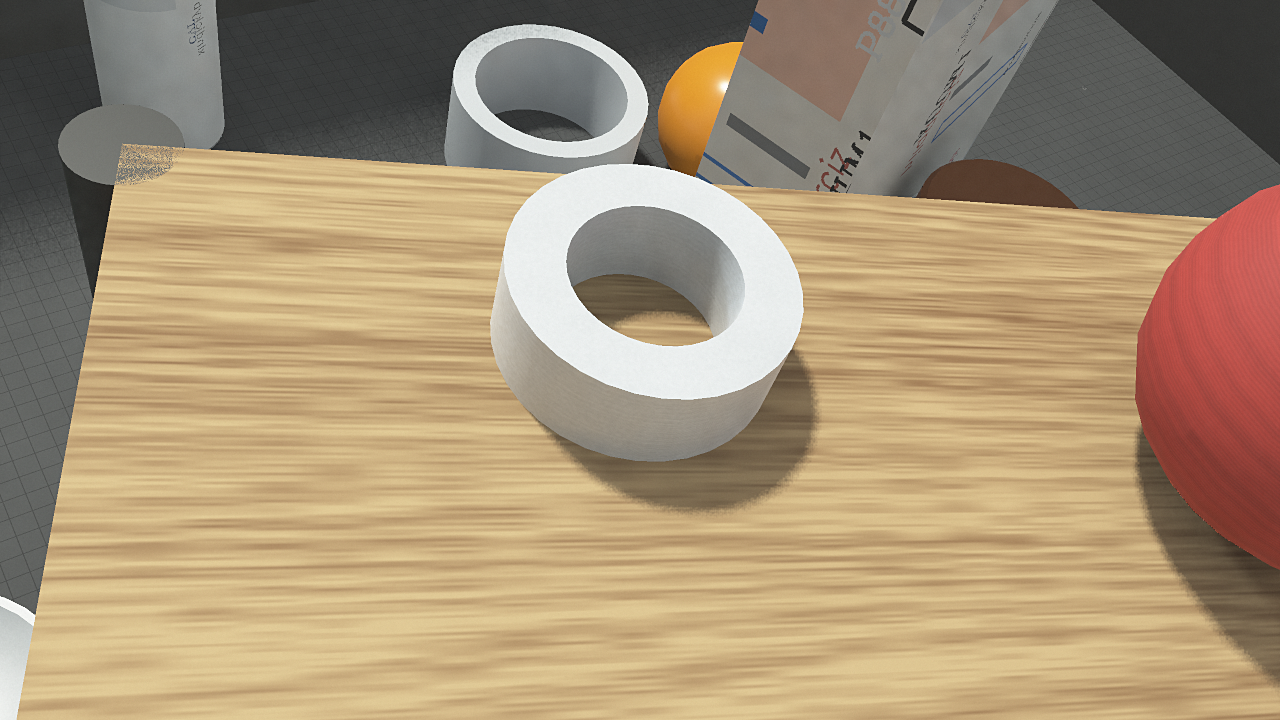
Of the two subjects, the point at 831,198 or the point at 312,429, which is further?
the point at 831,198

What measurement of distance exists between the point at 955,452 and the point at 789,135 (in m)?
0.195

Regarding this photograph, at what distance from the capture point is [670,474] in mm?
200

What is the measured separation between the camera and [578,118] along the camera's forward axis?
2.062 ft

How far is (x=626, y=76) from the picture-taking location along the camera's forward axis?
589mm

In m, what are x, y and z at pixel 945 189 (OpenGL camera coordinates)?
(0.117, 0.066, -0.446)

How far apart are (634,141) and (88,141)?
372mm

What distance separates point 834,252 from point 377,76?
1.433ft

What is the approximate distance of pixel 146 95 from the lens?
51.3 cm

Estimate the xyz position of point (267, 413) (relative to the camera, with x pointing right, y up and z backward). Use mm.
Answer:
(-61, -9, -190)

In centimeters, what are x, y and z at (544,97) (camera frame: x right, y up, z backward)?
(-5.1, 14.1, -62.4)

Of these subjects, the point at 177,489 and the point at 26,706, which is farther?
the point at 177,489

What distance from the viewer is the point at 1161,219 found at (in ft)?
0.901

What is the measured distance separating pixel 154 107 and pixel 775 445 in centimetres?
41.3

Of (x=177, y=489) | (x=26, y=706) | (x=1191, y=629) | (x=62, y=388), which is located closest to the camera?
(x=26, y=706)

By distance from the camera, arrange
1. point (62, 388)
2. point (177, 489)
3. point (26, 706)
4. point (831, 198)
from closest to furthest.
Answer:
point (26, 706) → point (177, 489) → point (831, 198) → point (62, 388)

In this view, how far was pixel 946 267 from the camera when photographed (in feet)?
0.813

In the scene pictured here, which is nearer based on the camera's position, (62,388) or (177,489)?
(177,489)

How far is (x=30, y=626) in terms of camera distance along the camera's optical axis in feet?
1.275

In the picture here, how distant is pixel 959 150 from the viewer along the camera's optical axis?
0.547 metres

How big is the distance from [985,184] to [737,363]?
29.4 centimetres

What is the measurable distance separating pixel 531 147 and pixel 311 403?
0.366 m

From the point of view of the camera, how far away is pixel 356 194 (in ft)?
0.731
